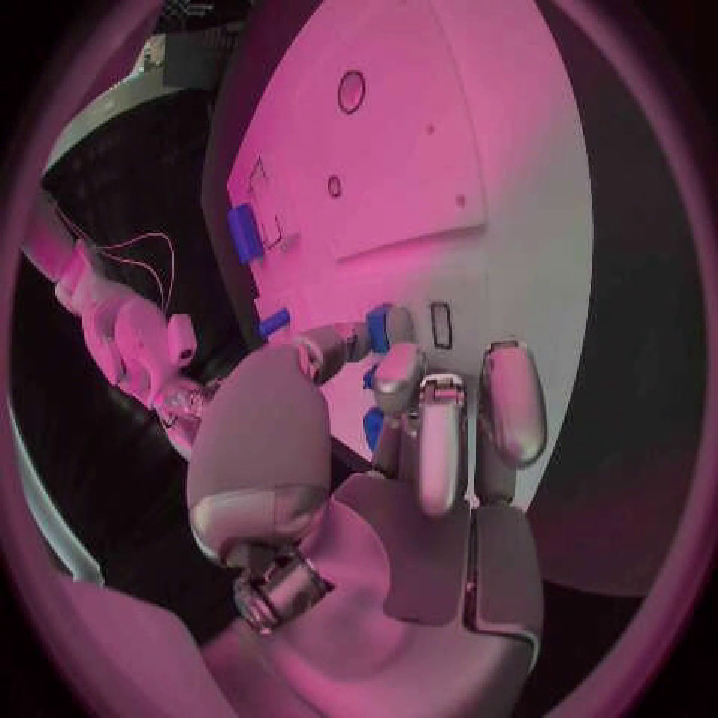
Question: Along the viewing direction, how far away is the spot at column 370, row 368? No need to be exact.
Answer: The spot at column 370, row 368 sits about 0.18 m away.

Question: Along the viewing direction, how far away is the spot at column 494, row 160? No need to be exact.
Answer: The spot at column 494, row 160 sits about 0.06 m away.

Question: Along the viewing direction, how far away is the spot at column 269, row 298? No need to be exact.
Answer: The spot at column 269, row 298 sits about 0.26 m away.

